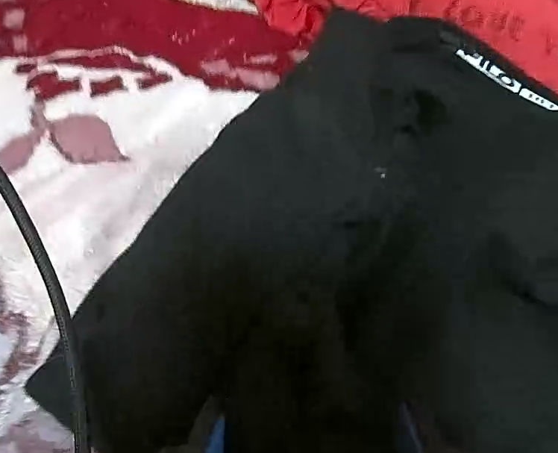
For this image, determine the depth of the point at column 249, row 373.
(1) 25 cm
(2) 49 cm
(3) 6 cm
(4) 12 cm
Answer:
4
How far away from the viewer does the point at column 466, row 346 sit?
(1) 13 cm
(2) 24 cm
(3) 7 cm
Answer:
1
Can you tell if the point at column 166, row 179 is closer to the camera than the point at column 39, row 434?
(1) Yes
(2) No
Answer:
2
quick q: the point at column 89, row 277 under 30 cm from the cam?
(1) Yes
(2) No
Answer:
1
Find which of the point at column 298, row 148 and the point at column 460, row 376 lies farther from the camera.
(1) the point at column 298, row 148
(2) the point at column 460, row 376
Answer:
1
